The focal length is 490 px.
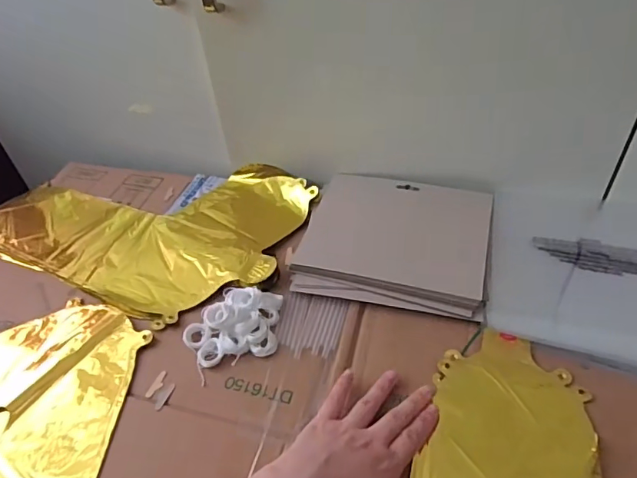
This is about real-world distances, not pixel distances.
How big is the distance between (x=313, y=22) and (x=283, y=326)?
453mm

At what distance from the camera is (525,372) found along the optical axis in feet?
1.437

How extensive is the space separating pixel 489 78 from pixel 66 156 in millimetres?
801

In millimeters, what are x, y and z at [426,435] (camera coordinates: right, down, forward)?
(86, 157, 398)

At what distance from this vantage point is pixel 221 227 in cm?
60.6

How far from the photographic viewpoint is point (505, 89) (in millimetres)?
708

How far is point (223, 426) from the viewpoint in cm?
42.0

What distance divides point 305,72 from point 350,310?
0.393 metres

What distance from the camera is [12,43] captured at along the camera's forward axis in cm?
85.3

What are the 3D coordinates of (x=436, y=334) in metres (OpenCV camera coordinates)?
(0.111, 0.091, 0.474)

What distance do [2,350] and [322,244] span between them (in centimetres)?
34.4

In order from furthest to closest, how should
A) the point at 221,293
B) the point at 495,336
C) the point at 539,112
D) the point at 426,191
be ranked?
the point at 539,112 → the point at 426,191 → the point at 221,293 → the point at 495,336

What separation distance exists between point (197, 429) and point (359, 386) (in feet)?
0.473

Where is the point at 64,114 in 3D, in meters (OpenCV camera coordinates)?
(-0.503, -0.246, 0.964)

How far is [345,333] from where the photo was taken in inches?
19.02

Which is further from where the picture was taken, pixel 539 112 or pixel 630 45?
pixel 539 112

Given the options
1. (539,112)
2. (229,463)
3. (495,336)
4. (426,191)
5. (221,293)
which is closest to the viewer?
(229,463)

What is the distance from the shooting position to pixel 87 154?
101.7 cm

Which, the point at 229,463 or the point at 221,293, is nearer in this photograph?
the point at 229,463

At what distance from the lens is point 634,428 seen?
15.91 inches

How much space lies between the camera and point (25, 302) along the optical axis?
0.541 metres

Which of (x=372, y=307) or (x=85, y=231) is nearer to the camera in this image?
(x=372, y=307)

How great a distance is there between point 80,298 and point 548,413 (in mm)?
472
